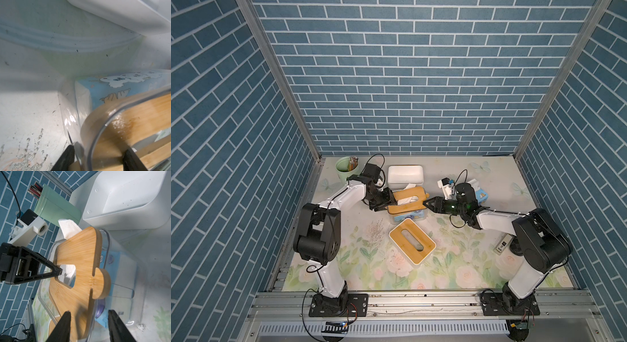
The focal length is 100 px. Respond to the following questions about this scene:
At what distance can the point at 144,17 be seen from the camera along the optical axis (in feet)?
0.376

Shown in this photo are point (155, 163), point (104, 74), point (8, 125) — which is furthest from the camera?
point (104, 74)

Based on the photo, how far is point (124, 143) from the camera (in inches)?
2.54

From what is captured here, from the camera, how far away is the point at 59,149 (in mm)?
167

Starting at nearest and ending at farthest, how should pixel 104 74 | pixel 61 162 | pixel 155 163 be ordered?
pixel 61 162
pixel 155 163
pixel 104 74

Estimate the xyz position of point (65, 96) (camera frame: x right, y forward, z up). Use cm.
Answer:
(-2.9, 14.5, -1.5)

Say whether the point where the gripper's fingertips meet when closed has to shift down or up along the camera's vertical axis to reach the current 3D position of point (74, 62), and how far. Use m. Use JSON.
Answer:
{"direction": "up", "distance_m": 0.087}

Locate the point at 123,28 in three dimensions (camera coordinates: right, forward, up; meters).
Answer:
(0.065, 0.159, 0.089)

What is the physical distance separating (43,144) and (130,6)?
0.205m

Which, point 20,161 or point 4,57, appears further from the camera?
point 20,161

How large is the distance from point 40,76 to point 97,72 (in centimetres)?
8.4

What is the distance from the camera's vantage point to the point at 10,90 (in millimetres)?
125

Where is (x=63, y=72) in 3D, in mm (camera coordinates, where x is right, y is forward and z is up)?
(-29, 141, 17)

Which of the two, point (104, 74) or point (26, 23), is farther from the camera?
point (104, 74)

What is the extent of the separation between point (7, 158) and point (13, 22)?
0.160 m

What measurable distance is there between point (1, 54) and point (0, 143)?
0.103m

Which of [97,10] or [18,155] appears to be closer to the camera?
[97,10]

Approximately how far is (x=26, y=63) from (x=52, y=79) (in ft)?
0.105

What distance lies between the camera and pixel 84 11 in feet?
0.434

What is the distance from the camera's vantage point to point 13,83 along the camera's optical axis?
12.4cm

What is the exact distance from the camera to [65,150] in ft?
0.278

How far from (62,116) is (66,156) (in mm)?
83

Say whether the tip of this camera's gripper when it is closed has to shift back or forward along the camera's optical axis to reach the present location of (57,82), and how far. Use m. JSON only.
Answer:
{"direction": "forward", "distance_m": 0.050}

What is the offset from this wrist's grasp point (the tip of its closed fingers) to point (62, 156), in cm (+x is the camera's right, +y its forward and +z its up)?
(-3.0, -1.5, 0.3)

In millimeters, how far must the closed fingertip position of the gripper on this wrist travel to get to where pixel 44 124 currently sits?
92

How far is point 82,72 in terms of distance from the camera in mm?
151

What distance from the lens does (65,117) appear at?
15.3 centimetres
